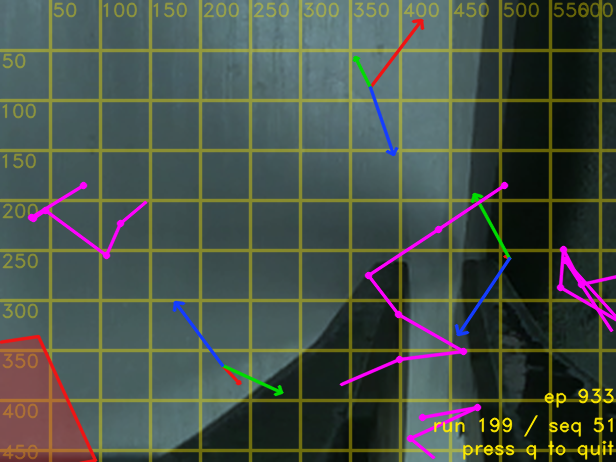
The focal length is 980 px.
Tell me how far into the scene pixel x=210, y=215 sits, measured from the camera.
14.0 cm
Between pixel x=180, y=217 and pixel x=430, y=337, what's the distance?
4.6 cm
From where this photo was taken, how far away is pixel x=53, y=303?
13.8 cm
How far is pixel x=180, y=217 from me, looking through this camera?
13.9 cm
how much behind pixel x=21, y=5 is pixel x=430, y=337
3.5 cm
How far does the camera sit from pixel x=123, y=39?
12.8 cm
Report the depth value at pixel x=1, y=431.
14.3 cm
